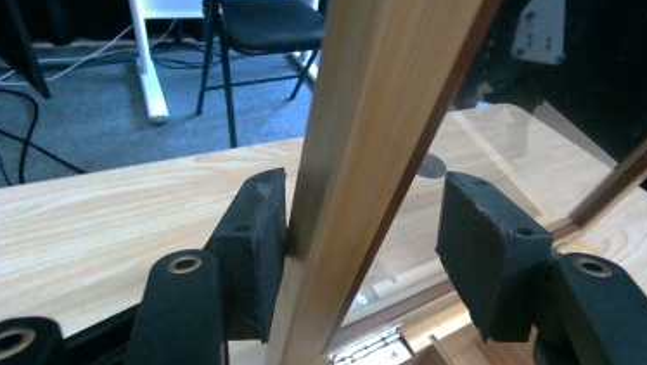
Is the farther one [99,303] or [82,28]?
[82,28]

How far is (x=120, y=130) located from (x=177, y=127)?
18.9 centimetres

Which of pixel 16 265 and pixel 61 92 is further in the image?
pixel 61 92

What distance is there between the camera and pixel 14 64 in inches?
49.52

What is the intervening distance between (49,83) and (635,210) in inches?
72.02

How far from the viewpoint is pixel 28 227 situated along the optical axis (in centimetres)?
28.8

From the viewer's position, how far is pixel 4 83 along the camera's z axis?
1.44 metres

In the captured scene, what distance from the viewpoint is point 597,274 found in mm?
65

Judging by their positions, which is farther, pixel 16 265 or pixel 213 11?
pixel 213 11

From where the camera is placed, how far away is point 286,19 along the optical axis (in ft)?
3.79

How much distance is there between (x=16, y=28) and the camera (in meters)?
1.08

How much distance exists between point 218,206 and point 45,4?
1777mm

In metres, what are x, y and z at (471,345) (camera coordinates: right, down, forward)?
(0.100, 0.110, 0.250)

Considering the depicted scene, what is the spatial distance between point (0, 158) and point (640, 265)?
1.53 meters

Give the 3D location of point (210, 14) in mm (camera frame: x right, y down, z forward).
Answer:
(-318, -471, 1064)

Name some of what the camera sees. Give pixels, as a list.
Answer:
- glass (502,154)

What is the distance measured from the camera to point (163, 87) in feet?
5.17

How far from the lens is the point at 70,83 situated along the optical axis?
4.932ft
